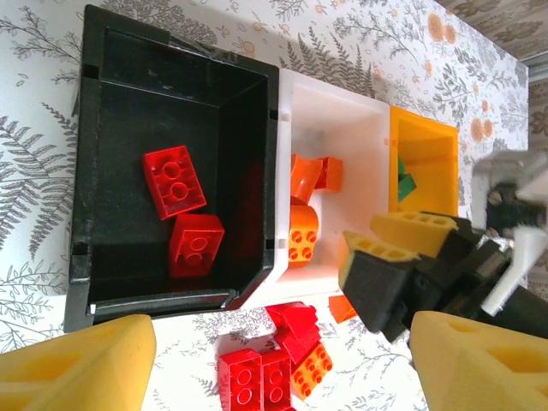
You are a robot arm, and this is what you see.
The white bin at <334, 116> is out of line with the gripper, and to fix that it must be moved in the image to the left.
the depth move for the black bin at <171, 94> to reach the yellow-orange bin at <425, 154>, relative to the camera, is farther
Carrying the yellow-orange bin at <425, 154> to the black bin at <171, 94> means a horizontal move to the left in the frame.
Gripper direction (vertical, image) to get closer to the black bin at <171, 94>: up.
